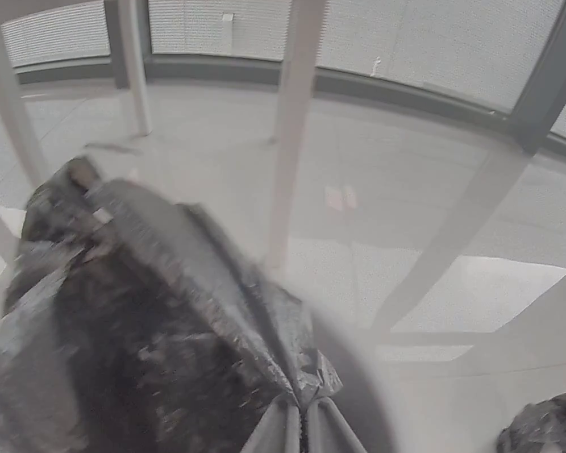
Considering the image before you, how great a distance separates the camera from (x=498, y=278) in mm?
481

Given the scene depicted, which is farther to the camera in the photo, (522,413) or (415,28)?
(415,28)

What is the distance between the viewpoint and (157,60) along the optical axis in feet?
2.98

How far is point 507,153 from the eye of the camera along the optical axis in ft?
2.88

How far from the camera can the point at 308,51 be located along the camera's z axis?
9.46 inches

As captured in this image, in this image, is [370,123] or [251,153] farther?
[370,123]

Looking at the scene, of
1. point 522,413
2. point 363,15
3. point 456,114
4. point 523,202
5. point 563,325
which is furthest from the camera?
point 456,114

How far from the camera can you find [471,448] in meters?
0.28

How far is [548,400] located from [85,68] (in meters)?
1.46

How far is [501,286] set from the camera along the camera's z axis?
0.47 m

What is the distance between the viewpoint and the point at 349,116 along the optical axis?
33.77 inches

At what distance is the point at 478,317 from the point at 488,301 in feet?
0.16

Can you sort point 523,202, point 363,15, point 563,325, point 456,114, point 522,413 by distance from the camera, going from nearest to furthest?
point 522,413 < point 563,325 < point 523,202 < point 363,15 < point 456,114

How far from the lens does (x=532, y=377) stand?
34.4 centimetres

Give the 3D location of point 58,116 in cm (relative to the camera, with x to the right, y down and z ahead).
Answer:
(-68.8, -34.1, 75.3)

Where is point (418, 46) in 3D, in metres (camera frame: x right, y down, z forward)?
(0.460, -0.630, 0.872)

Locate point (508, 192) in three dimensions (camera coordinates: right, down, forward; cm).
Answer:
(63.6, -10.3, 69.7)

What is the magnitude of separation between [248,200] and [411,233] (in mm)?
321

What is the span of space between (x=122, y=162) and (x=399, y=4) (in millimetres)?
946

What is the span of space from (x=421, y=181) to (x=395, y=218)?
180 mm

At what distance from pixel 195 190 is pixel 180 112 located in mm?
348

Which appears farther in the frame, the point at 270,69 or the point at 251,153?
the point at 270,69

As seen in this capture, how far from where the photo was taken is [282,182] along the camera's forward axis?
347 mm
